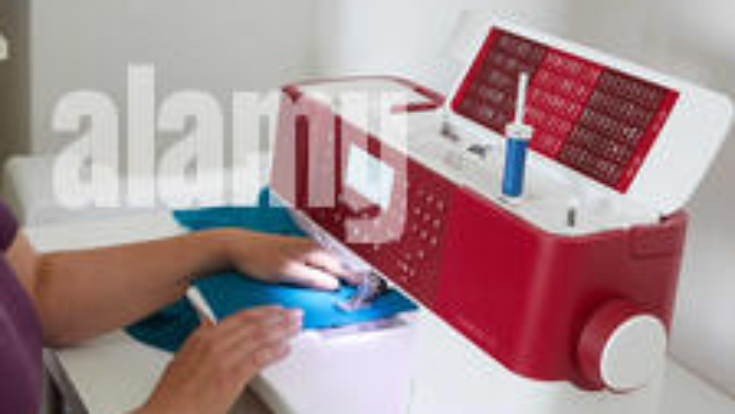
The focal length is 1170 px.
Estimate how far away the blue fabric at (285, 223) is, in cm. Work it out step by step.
Endpoints: (129, 335), (409, 299)
Actual size ≈ 31.6 cm
Apparent size = √((409 − 129)² + (335 − 299)²) = 282 px
Distance from the camera = focal length × actual size / apparent size = 1170 × 31.6 / 282 = 131.1 cm
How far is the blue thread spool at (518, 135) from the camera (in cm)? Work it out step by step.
Endpoints: (525, 72), (511, 200)
Actual size ≈ 10.2 cm
Apparent size = √((525 − 511)² + (200 − 72)²) = 129 px
Distance from the camera = focal length × actual size / apparent size = 1170 × 10.2 / 129 = 92.5 cm
